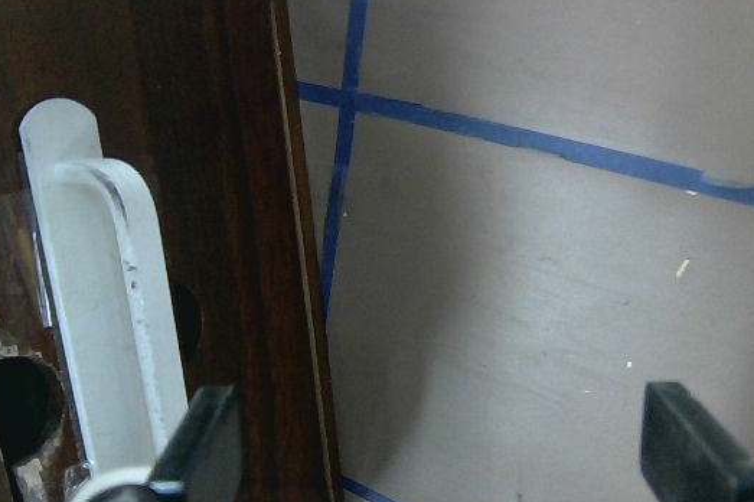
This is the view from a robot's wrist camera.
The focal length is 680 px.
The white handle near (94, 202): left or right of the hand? left
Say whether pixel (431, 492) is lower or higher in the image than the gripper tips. lower
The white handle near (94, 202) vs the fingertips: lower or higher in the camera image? higher
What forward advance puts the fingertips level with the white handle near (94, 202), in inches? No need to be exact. 3
